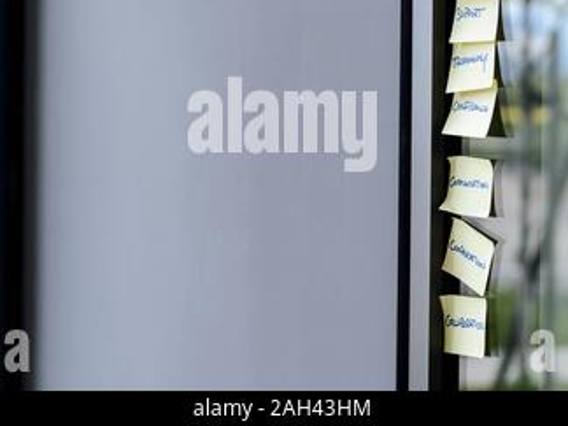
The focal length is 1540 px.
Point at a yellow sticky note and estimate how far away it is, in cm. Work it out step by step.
Pixel: (468, 256)
Edge pixels: (458, 220), (481, 295)
Size in the image = sqrt((481 - 458)^2 + (295 - 220)^2) = 78 px
Physical size: about 9.6 cm
Distance = focal length * physical size / size in the image = 1540 * 9.6 / 78 = 189.5 cm
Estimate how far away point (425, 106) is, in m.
1.876
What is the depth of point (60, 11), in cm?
213.3
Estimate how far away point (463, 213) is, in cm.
187.5
